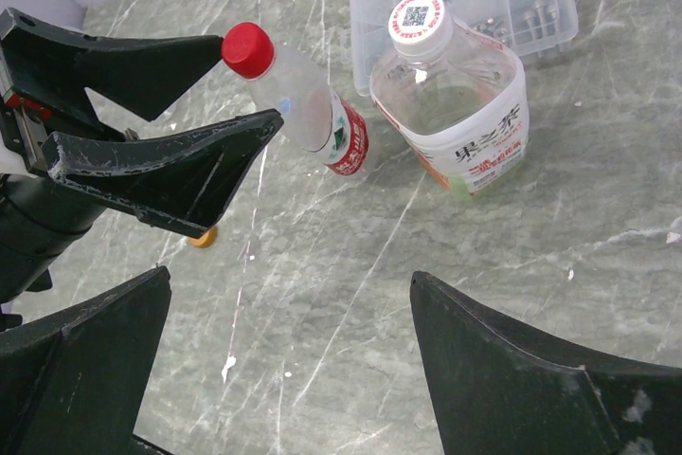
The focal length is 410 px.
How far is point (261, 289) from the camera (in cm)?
49.0
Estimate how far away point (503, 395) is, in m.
0.078
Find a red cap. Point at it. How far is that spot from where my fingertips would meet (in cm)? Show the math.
Where the fingertips would meet: pixel (288, 277), depth ≈ 14.9 cm
Red cap: pixel (247, 46), depth ≈ 25.9 cm
Forward = object depth - fingertip depth = 25.9 - 14.9 = 11.0 cm
Right of the fingertips ≈ -3.0 cm
Down from the fingertips ≈ -13.1 cm
Distance = sqrt(forward^2 + right^2 + down^2) = sqrt(11.0^2 + (-3.0)^2 + (-13.1)^2) = 17.4 cm
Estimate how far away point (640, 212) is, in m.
0.330
